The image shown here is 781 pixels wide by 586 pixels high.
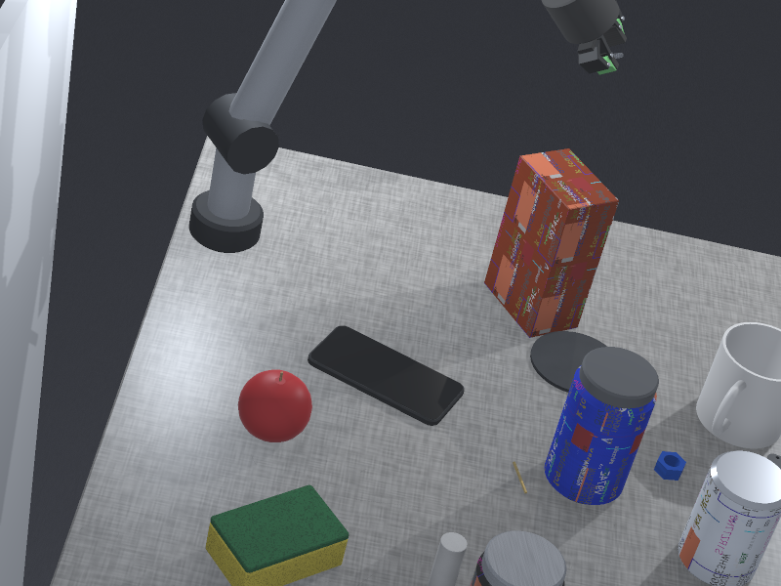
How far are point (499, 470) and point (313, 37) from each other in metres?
0.464

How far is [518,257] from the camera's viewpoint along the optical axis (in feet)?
6.075

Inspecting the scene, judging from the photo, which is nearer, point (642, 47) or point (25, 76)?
point (25, 76)

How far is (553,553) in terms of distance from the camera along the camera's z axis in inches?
58.36

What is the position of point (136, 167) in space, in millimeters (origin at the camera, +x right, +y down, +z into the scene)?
(-498, -246, 3480)

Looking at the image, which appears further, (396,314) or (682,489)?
(396,314)

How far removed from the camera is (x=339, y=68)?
12.855ft

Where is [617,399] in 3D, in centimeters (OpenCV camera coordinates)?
(20.4, 9.6, 159.3)

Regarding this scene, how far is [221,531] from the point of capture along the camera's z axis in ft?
4.943

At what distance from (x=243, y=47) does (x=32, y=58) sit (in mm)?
2139

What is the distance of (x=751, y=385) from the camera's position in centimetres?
174.1

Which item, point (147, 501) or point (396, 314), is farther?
point (396, 314)

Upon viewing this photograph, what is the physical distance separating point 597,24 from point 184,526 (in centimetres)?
75.8

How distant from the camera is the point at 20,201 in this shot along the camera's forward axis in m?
1.901

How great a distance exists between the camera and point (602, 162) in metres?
3.821

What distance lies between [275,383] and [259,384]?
1.5cm

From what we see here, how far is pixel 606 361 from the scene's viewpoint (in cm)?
162.6
